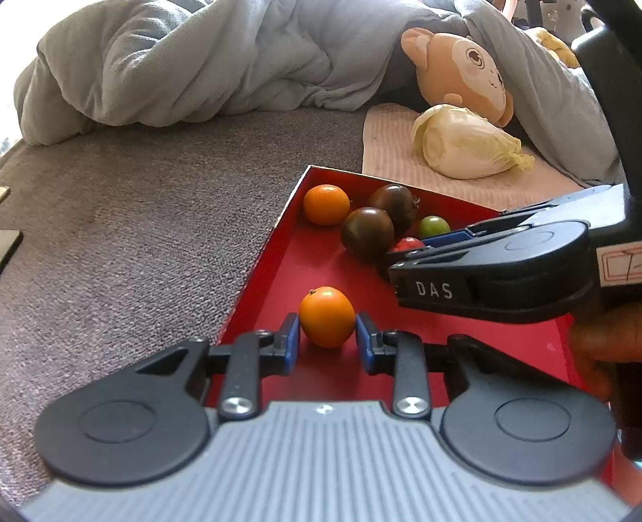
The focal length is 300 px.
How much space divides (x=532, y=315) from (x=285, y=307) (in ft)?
0.466

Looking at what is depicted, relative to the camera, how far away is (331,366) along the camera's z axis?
159mm

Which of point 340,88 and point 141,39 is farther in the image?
point 340,88

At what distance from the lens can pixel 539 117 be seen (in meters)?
0.390

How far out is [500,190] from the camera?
0.310m

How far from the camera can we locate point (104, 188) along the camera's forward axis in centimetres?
26.3

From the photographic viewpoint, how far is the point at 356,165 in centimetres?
32.0

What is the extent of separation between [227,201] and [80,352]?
0.586ft

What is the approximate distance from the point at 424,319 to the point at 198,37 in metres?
0.371

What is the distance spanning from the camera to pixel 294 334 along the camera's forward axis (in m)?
0.127

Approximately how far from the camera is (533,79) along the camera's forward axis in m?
0.371

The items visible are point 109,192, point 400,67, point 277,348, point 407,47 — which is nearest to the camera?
point 277,348

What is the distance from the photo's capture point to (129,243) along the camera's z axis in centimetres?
20.9

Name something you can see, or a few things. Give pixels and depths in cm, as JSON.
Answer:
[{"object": "orange fruit", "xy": [327, 316], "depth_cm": 14.6}, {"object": "gray blanket", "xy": [193, 68], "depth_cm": 28.0}]

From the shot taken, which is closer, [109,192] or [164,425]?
[164,425]

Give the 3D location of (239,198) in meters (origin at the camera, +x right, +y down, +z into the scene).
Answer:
(-0.078, -0.045, 0.261)

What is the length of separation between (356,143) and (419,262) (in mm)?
276

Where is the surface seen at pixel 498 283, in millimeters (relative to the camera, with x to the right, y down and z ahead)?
(50, 10, 75)
